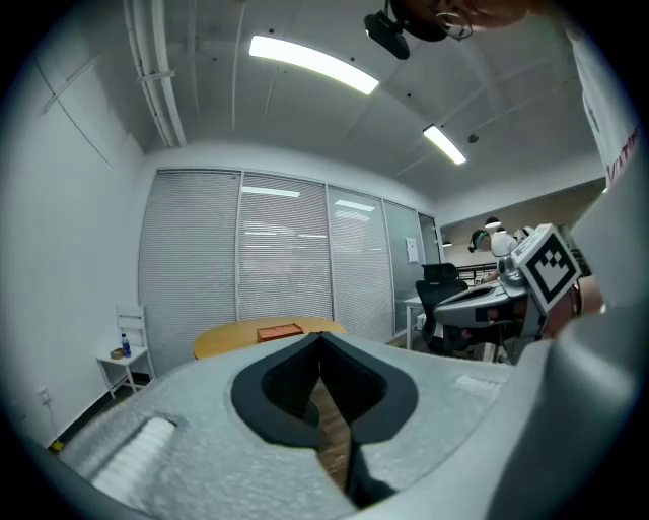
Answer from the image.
Which is the far one, the spot at (439, 134) or the box @ (281, 331)?
Answer:
The spot at (439, 134)
If I'm looking through this camera, how far away is the spot at (255, 342) (metres)?
Answer:
0.80 m
Guess how far the spot at (386, 197) is from the lens. [metres]
Answer:
2.64 m
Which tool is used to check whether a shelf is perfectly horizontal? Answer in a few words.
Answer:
A spirit level
Guess how far the spot at (192, 165) is from the lens. [metres]
Answer:
1.34 m
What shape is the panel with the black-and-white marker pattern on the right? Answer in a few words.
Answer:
Roughly square
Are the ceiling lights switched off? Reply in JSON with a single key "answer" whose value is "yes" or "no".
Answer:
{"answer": "no"}
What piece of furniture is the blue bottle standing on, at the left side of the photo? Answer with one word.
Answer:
Chair
